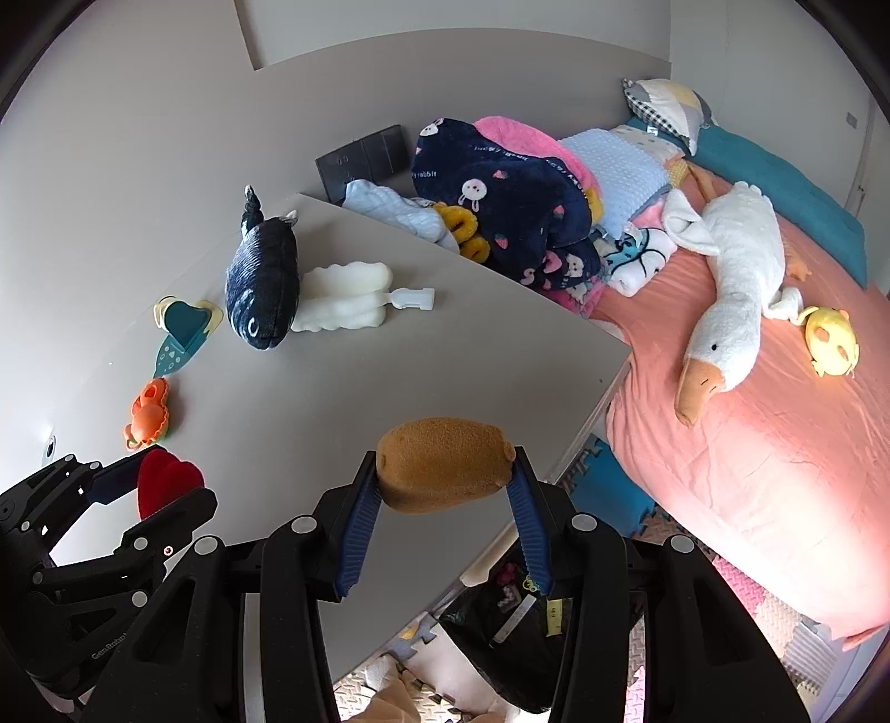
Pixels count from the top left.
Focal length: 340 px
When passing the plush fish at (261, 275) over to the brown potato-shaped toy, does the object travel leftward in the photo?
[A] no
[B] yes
[A]
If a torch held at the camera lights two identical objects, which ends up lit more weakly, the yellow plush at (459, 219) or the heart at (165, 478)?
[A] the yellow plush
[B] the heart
[A]
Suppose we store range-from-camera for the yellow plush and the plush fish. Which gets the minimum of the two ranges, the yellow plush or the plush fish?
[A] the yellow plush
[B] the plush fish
[B]
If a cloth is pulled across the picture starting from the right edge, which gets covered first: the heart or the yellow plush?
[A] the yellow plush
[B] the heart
[A]
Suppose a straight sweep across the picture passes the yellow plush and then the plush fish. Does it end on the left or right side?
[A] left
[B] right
[A]
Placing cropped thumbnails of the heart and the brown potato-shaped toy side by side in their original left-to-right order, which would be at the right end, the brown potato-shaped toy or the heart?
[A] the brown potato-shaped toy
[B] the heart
[A]
